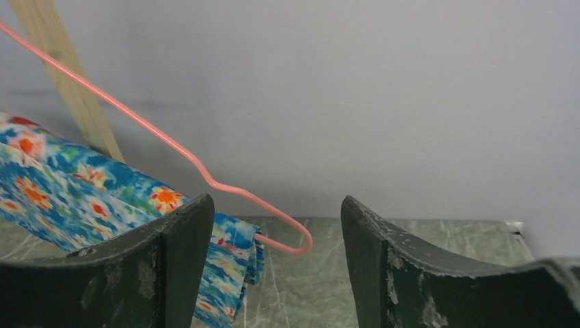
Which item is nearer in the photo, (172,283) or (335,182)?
(172,283)

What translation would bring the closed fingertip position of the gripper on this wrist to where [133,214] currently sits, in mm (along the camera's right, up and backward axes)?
(-112, -19, -74)

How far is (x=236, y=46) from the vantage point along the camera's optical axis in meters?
0.345

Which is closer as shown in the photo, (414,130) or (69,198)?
(69,198)

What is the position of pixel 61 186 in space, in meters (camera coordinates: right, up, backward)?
(-0.188, -0.017, -0.241)

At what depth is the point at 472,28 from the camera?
34.2 cm

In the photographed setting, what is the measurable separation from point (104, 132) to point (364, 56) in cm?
30.0

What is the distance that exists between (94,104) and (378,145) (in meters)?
0.388

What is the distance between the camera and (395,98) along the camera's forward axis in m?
0.412

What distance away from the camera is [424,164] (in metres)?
0.521

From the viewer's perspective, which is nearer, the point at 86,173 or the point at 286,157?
the point at 86,173

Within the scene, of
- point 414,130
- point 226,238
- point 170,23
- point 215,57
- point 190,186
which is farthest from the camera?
point 190,186

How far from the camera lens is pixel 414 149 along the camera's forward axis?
0.492 metres

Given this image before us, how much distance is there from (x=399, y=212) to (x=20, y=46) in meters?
0.664

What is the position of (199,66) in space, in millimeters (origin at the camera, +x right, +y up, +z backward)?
(-110, 122, -361)

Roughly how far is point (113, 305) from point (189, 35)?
331mm

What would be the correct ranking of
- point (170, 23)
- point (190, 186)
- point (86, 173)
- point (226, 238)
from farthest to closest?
point (190, 186) → point (170, 23) → point (86, 173) → point (226, 238)

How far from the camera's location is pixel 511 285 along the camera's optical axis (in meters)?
0.041

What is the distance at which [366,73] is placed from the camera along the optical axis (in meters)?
0.380

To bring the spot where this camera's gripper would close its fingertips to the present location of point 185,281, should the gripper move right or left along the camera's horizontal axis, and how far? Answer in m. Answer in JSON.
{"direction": "left", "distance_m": 0.032}

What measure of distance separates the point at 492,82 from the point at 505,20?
8.7 centimetres

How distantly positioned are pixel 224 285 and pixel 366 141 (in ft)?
1.051

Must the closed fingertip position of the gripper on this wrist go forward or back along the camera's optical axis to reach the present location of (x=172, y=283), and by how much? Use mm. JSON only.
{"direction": "back", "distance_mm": 52}

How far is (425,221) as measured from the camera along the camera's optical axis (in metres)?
0.656

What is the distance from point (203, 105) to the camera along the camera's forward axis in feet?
1.329

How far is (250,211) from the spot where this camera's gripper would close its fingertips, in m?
0.462

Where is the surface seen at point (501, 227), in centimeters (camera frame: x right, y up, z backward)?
(48.5, -14.0, -66.7)
